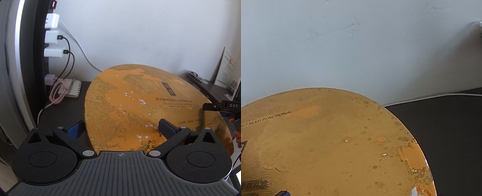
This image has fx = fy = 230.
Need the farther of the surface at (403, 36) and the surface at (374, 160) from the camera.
the surface at (403, 36)

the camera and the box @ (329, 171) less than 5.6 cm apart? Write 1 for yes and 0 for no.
0

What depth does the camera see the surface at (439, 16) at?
around 40.5 cm

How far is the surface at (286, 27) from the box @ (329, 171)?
around 35.7 cm

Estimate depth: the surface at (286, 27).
around 41.5 cm

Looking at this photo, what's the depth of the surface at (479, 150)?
around 31.9 cm

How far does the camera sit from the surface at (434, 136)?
around 37.4 cm

